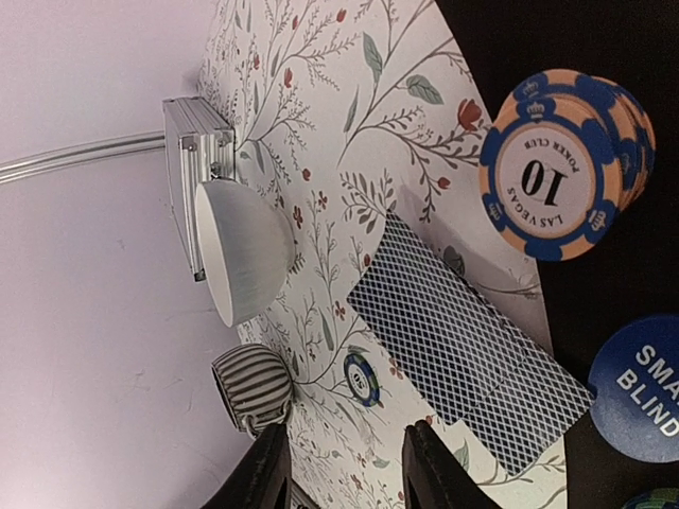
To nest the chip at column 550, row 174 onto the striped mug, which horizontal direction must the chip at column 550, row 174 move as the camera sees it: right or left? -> left
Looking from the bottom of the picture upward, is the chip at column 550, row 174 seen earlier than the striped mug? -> no
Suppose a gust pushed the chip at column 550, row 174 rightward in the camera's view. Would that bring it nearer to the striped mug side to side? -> no
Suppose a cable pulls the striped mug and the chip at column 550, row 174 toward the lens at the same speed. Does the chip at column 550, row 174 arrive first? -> yes
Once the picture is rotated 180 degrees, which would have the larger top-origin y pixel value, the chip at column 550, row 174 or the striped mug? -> the chip
